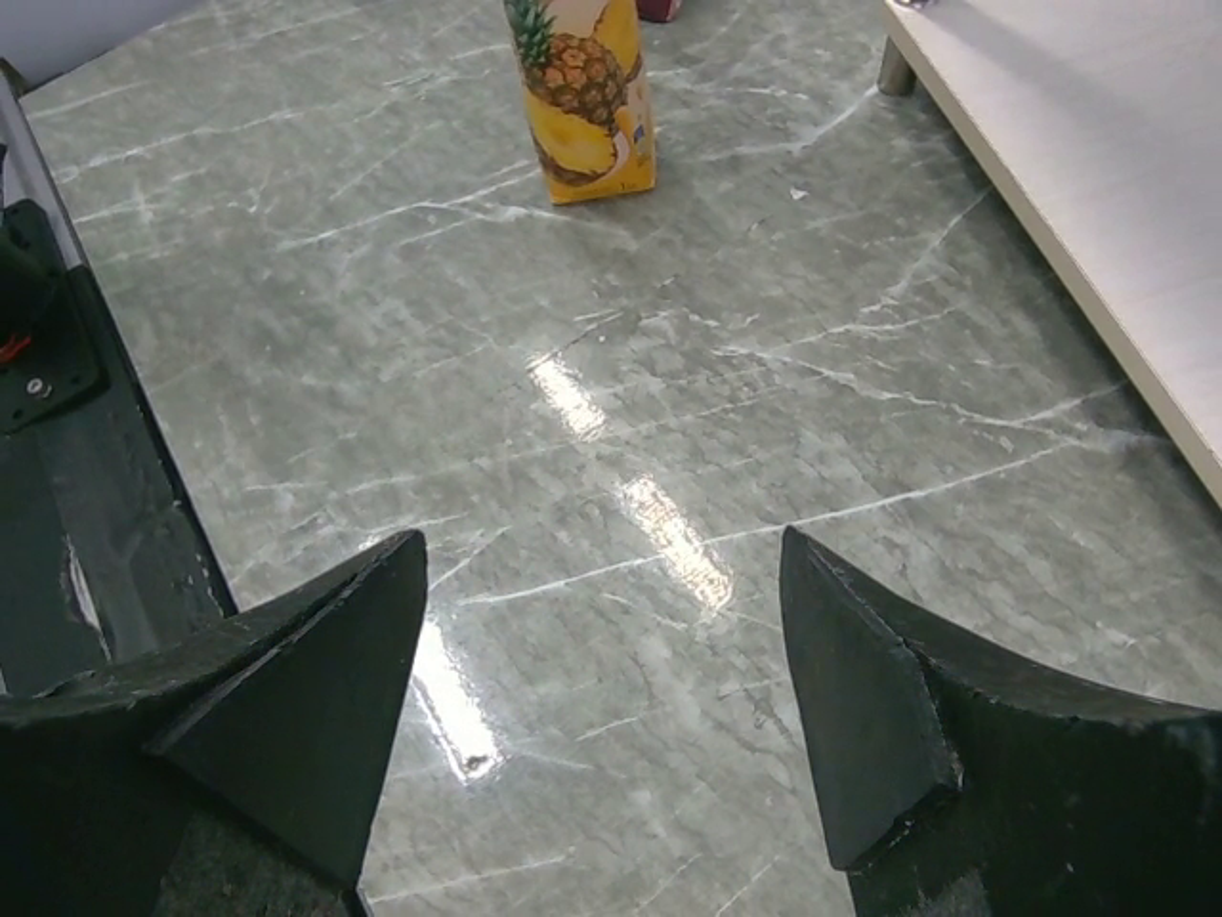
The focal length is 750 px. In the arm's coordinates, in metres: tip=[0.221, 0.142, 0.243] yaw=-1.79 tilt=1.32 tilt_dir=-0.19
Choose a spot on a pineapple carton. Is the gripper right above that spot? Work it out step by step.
Pineapple carton: pixel (575, 46)
Spot straight below the gripper: (680, 702)
Error right in the picture ≈ -0.038 m
Error up in the picture ≈ 0.311 m
Picture right, in the arm's axes = (cos(yaw), sin(yaw)) = (cos(-1.79), sin(-1.79)) = (-0.217, -0.976)
Picture up, in the arm's axes = (-sin(yaw), cos(yaw)) = (0.976, -0.217)
Move = error right * picture right + error up * picture up = -0.038 * (-0.217, -0.976) + 0.311 * (0.976, -0.217) = (0.312, -0.030) m
Target = tip + move = (0.221, 0.142) + (0.312, -0.030) = (0.533, 0.112) m
Distance to move = sqrt(0.312^2 + (-0.030)^2) = 0.313 m
Lined up (within 0.02 m)? 0.313 >= 0.02, so no
